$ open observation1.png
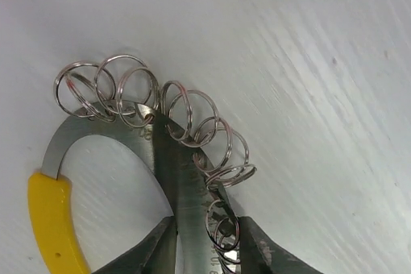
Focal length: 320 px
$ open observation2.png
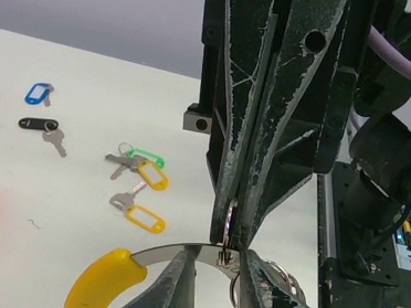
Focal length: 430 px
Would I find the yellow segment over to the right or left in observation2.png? Left.
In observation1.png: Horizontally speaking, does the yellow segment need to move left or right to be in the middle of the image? Right.
